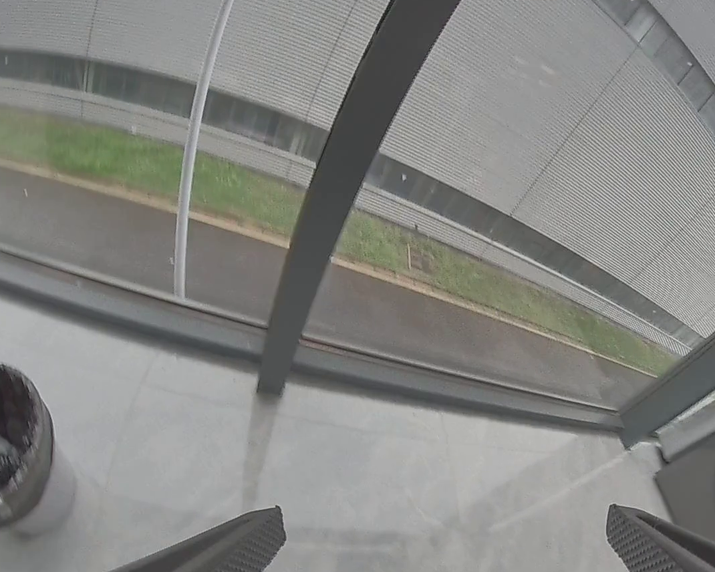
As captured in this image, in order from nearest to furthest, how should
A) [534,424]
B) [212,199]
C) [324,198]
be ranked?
[324,198] → [212,199] → [534,424]

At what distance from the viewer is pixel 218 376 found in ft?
2.707

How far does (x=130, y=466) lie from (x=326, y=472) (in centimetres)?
42.0

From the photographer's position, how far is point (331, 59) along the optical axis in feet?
1.770

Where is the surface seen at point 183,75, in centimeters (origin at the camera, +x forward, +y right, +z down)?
(55.7, -31.5, -36.8)

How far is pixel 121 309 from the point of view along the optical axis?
2.652 feet

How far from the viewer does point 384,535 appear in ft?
2.128

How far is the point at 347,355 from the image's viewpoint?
969mm

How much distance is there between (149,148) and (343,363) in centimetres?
68.3

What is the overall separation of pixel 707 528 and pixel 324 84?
186.4cm

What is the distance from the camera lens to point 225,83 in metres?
0.568

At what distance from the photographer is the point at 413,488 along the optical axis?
0.763 m

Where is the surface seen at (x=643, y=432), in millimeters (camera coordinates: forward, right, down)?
(1065, 1197, 597)

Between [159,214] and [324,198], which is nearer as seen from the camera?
[324,198]

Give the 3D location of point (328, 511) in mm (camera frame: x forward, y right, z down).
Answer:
(662, -81, 476)

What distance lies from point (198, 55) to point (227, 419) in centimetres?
71.7

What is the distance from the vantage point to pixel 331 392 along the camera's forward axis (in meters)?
0.907

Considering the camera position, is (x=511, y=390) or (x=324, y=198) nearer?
(x=324, y=198)

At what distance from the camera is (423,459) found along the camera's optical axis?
2.741ft

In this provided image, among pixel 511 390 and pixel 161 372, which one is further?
pixel 511 390

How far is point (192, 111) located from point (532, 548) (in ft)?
4.170

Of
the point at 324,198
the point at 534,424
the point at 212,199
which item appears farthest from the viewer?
the point at 534,424

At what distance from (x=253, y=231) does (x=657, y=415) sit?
62.99 inches
